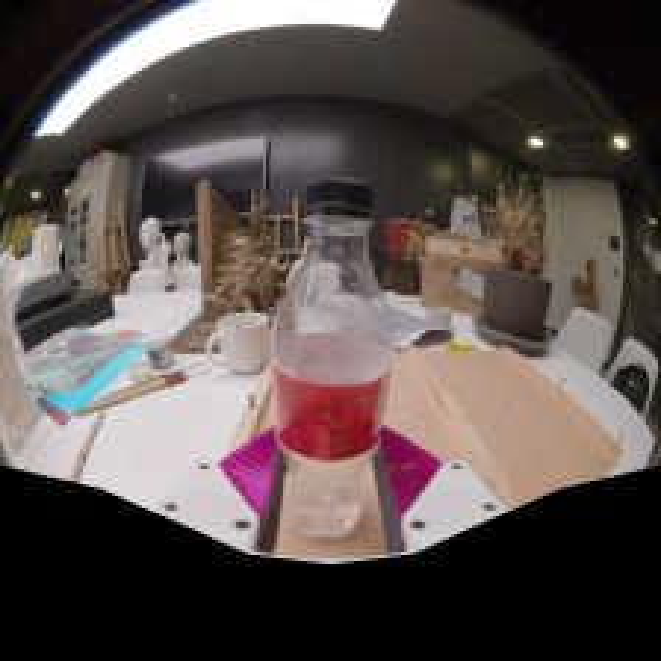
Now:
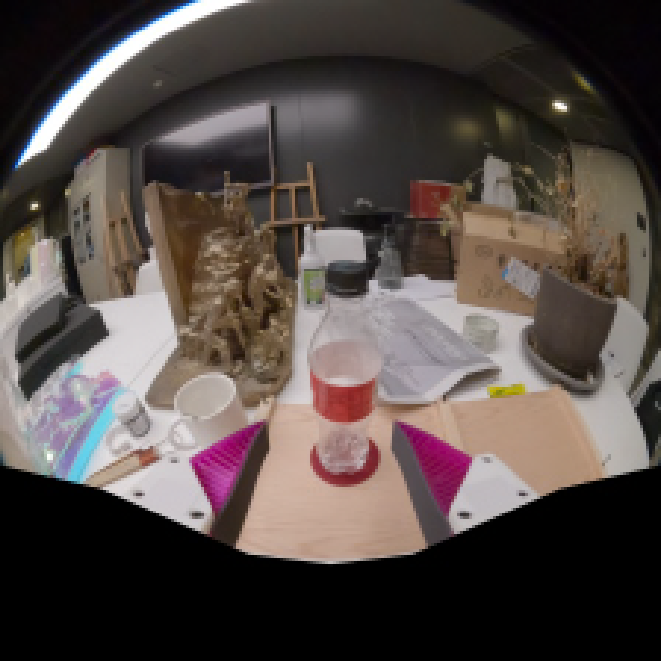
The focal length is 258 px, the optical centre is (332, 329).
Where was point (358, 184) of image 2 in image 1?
hidden
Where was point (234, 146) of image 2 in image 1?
[230, 174]
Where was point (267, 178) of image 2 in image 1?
hidden
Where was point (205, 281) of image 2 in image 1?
[230, 264]
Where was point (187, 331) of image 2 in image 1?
[213, 298]
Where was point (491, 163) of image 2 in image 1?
[460, 203]
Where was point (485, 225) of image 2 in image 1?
[443, 245]
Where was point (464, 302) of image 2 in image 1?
[426, 305]
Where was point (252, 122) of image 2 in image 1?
[249, 153]
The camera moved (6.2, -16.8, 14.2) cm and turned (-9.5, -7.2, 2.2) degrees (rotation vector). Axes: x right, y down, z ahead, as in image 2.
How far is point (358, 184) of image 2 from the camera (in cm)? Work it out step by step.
Same point in image 1: hidden, so can't triangulate
Depth ≈ 200.6 cm
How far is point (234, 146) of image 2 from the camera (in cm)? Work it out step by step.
Same point in image 1: (230, 174)
Lens distortion: too large to triangulate
Depth ≈ 172.7 cm
